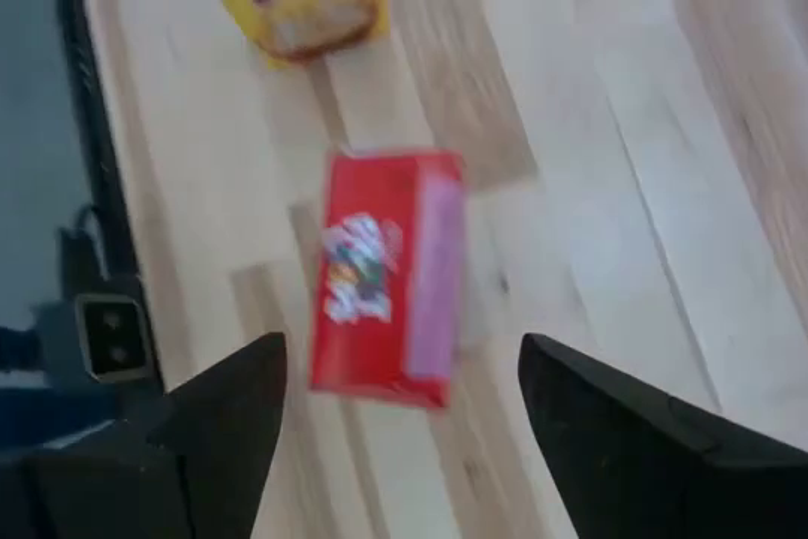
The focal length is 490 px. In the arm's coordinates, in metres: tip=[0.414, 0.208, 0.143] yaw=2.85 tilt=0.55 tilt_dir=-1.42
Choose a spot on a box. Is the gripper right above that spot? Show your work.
Box: pixel (385, 277)
Going straight down, the gripper lands at: (415, 351)
Error right in the image ≈ -0.008 m
Error up in the image ≈ 0.020 m
Image right, in the arm's axes = (cos(yaw), sin(yaw)) = (cos(2.85), sin(2.85)) = (-0.958, 0.287)
Image up, in the arm's axes = (-sin(yaw), cos(yaw)) = (-0.287, -0.958)
Move = error right × image right + error up × image up = -0.008 × (-0.958, 0.287) + 0.020 × (-0.287, -0.958) = (0.002, -0.021) m
New position = tip + move = (0.414, 0.208) + (0.002, -0.021) = (0.416, 0.187) m
Distance to move = √(0.002² + (-0.021)²) = 0.021 m
Lined up (within 0.02 m)? 0.021 ≥ 0.02, so no
